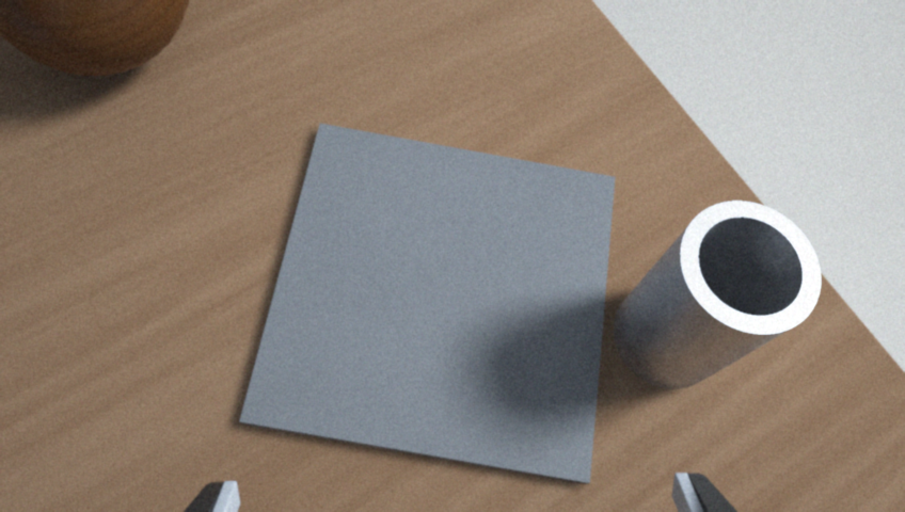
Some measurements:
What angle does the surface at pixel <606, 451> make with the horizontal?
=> 0 deg
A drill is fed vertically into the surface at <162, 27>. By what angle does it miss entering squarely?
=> 85 deg
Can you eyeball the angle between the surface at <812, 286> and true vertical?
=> 90 deg
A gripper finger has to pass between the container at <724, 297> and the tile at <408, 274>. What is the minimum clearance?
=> 0.4 centimetres
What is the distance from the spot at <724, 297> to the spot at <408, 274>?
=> 9.4 centimetres
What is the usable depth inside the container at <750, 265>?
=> 5.0 centimetres
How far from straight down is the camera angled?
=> 23 deg
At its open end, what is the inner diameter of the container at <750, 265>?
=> 2.6 centimetres
